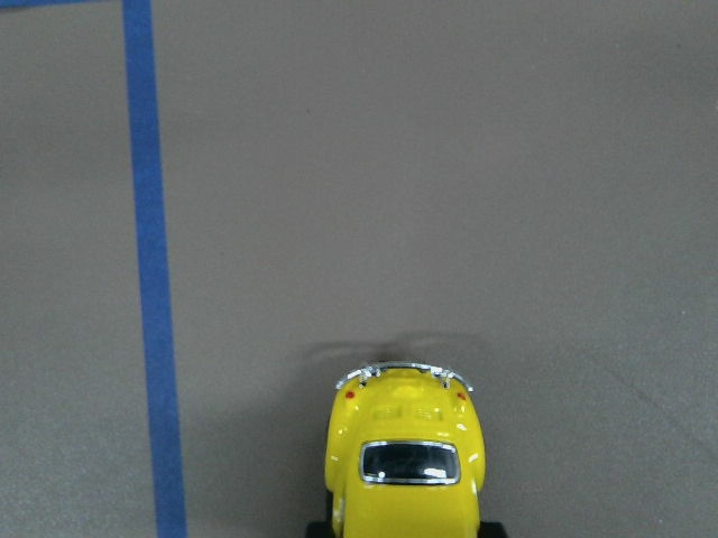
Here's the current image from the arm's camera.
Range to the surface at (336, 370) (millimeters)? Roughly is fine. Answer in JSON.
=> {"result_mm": 183}
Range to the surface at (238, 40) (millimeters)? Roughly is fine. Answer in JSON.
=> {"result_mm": 189}
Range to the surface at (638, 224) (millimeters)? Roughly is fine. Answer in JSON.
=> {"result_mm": 184}
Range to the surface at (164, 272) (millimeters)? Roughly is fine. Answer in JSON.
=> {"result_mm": 185}
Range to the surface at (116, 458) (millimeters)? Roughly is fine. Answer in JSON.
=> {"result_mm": 181}
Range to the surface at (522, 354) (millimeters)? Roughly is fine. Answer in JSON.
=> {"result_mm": 182}
